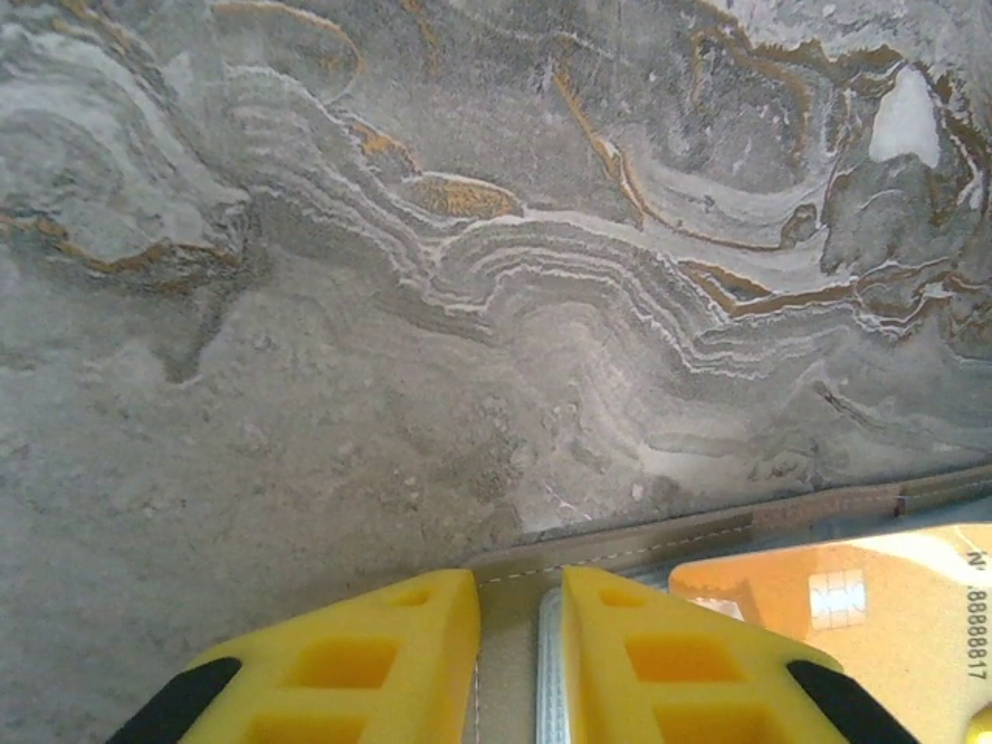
Prompt: If arms enter from the left and right edges of the photo and the nearer arm always does the grasp, should the left arm take the credit card seen at (x=837, y=619)?
Response: no

Prompt: Cutting the print down the middle and keeping only the left piece, would you still have most of the credit card seen at (x=837, y=619)?
Response: no

Prompt: If this photo were placed immediately to the right of another photo, would the card holder seen at (x=729, y=530) be closer to the join than to this photo's outer edge?
Response: no

